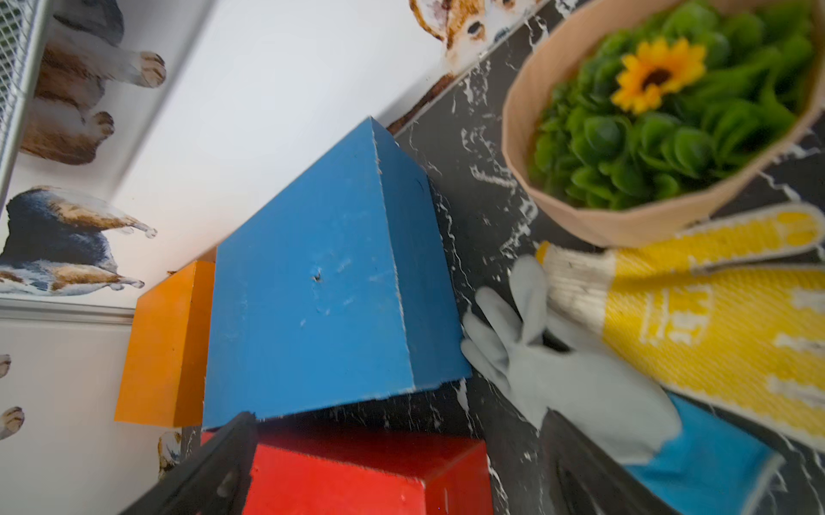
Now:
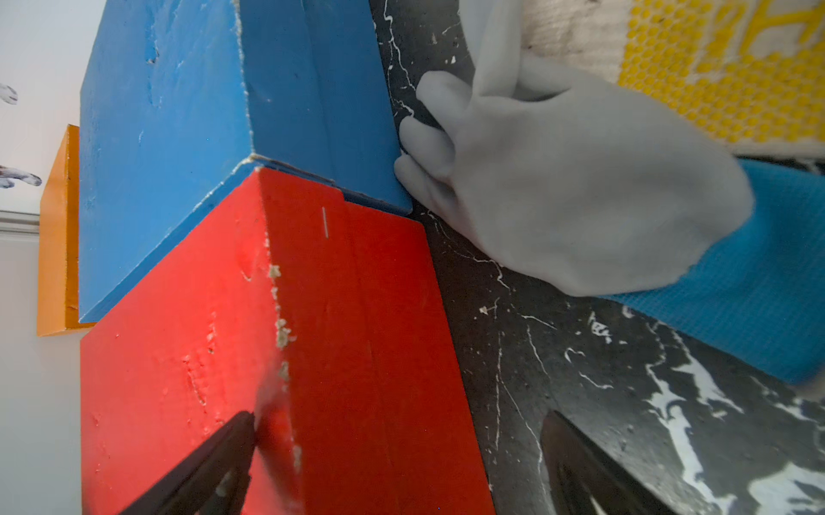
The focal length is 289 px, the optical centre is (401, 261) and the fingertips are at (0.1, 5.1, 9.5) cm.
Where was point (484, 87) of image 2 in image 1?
[528, 340]
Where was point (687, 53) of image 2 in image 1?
[638, 328]
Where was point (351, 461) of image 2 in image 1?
out of view
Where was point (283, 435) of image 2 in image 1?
out of view
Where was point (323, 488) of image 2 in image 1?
out of view
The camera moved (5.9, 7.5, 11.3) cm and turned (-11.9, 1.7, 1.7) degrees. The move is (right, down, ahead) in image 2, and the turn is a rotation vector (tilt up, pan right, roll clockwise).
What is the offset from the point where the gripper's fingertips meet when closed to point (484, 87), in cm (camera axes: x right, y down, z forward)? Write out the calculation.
In image 1: (528, 340)
Lens distortion: small, but non-square pixels can throw off triangulation
Depth by eye ≈ 12.4 cm
Right of the camera ≈ 3.6 cm
Down from the camera ≈ -7.0 cm
Offset = (right, down, depth) - fingertips = (3.6, -7.0, 12.4) - (0.1, 5.1, 9.5) = (3.5, -12.1, 2.9) cm
Between the fingers? no
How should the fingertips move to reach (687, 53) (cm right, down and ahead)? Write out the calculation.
In image 1: (638, 328)
Lens distortion: small, but non-square pixels can throw off triangulation
Depth by eye ≈ 11.6 cm
Right of the camera ≈ 11.5 cm
Down from the camera ≈ -7.8 cm
Offset = (right, down, depth) - fingertips = (11.5, -7.8, 11.6) - (0.1, 5.1, 9.5) = (11.4, -12.9, 2.1) cm
Between the fingers? no
